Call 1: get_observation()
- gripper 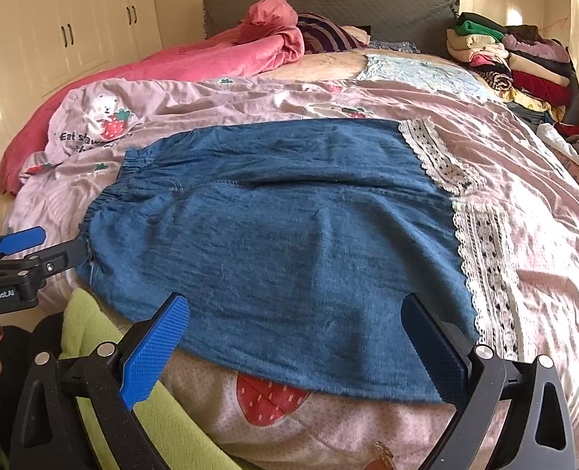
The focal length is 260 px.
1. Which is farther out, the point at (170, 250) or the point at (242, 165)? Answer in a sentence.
Ranking the point at (170, 250) and the point at (242, 165) by depth, the farther comes out as the point at (242, 165).
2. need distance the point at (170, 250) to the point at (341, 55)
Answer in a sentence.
The direct distance between the point at (170, 250) and the point at (341, 55) works out to 1339 millimeters.
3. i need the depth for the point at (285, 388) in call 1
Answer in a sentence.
The point at (285, 388) in call 1 is at a depth of 163 millimeters.
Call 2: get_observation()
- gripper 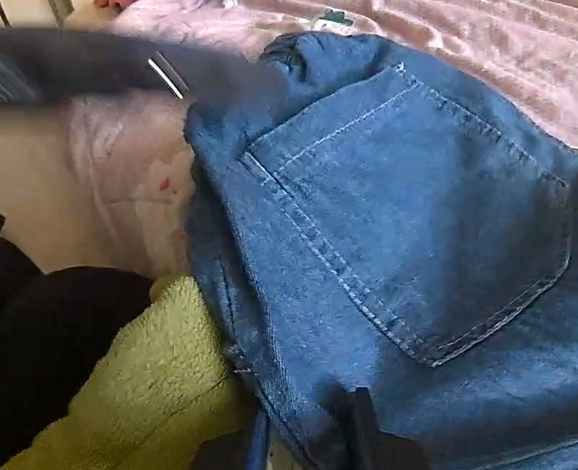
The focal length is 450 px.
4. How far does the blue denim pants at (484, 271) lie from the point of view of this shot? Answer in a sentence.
Measured from the camera, the blue denim pants at (484, 271) are 145 millimeters away.
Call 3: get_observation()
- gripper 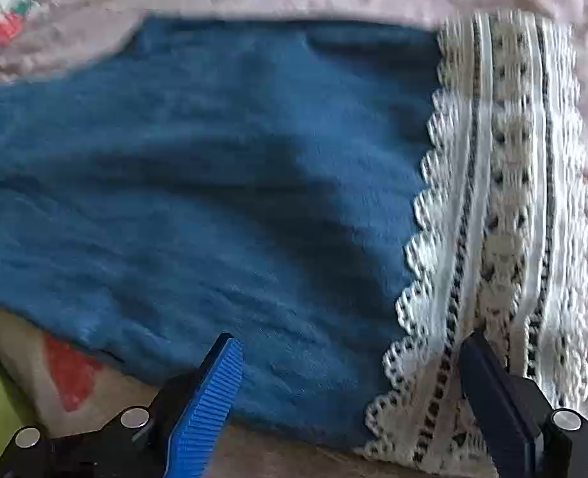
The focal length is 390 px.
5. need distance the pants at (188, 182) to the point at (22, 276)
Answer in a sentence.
The pants at (188, 182) and the point at (22, 276) are 115 millimeters apart.
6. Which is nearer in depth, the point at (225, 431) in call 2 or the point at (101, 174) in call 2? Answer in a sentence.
Between the point at (225, 431) in call 2 and the point at (101, 174) in call 2, the one that comes first in depth is the point at (225, 431) in call 2.
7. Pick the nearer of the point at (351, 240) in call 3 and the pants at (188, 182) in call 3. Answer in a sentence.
Between the pants at (188, 182) in call 3 and the point at (351, 240) in call 3, the nearer to the camera turns out to be the point at (351, 240) in call 3.
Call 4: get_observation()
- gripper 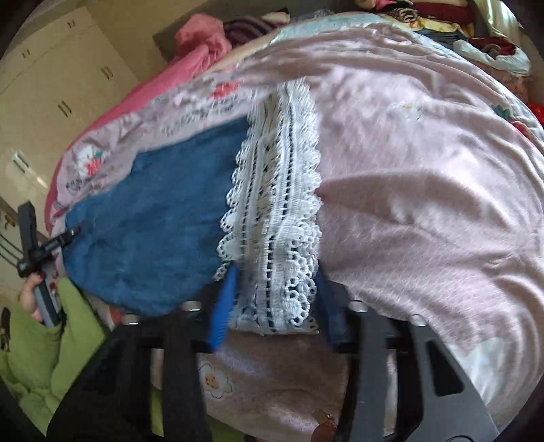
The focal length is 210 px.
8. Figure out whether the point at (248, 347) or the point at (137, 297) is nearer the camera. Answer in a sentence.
Of the point at (137, 297) and the point at (248, 347), the lower depth value goes to the point at (248, 347).
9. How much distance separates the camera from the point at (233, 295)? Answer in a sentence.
Relative to the camera, the point at (233, 295) sits at a depth of 96 millimeters.
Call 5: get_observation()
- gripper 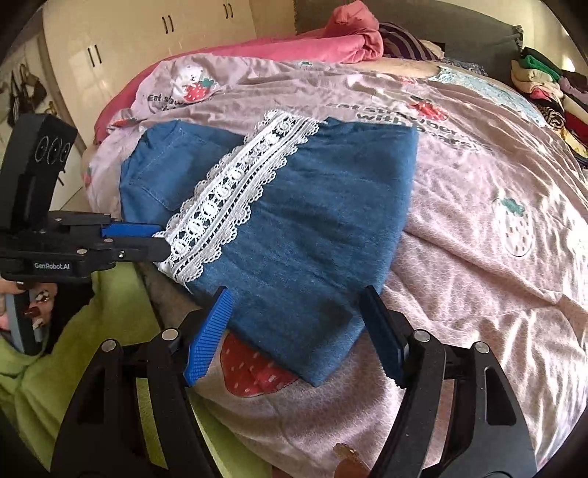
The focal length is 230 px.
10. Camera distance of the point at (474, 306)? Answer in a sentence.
The point at (474, 306) sits 104 millimeters from the camera.
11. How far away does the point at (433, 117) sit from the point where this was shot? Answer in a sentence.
The camera is separated from the point at (433, 117) by 274 millimeters.
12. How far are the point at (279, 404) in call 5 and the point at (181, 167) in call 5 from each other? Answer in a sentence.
The point at (279, 404) in call 5 and the point at (181, 167) in call 5 sit about 249 millimeters from each other.
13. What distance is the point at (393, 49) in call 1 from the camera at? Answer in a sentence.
From where the picture was taken, the point at (393, 49) in call 1 is about 1305 millimeters away.
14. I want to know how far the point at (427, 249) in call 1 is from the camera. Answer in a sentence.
The image puts the point at (427, 249) in call 1 at a depth of 209 millimeters.
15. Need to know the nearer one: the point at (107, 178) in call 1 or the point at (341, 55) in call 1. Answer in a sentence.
Comparing the point at (107, 178) in call 1 and the point at (341, 55) in call 1, the smaller distance from the camera belongs to the point at (107, 178) in call 1.
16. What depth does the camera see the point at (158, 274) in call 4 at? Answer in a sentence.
The point at (158, 274) in call 4 appears at a camera distance of 153 millimeters.
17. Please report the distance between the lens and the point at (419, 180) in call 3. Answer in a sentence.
The distance between the lens and the point at (419, 180) in call 3 is 153 millimeters.
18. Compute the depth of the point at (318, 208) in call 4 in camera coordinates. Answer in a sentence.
The image puts the point at (318, 208) in call 4 at a depth of 119 millimeters.
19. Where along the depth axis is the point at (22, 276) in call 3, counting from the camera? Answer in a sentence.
The estimated depth of the point at (22, 276) in call 3 from the camera is 184 millimeters.
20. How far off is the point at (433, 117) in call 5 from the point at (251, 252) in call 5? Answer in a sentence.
The straight-line distance between the point at (251, 252) in call 5 and the point at (433, 117) in call 5 is 343 millimeters.
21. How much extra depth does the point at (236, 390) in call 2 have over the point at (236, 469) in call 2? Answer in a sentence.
The depth offset of the point at (236, 390) in call 2 relative to the point at (236, 469) in call 2 is 42 millimeters.
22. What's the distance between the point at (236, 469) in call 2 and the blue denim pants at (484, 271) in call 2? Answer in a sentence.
Measured point to point, the point at (236, 469) in call 2 and the blue denim pants at (484, 271) in call 2 are 107 millimeters apart.
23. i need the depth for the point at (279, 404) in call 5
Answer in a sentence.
Looking through the camera, the point at (279, 404) in call 5 is about 107 millimeters away.
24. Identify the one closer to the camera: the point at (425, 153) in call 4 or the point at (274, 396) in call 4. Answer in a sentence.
Looking at the point at (425, 153) in call 4 and the point at (274, 396) in call 4, the camera sits closer to the point at (274, 396) in call 4.
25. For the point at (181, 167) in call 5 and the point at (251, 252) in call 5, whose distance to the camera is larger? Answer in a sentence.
From the camera's viewpoint, the farther of the point at (181, 167) in call 5 and the point at (251, 252) in call 5 is the point at (181, 167) in call 5.
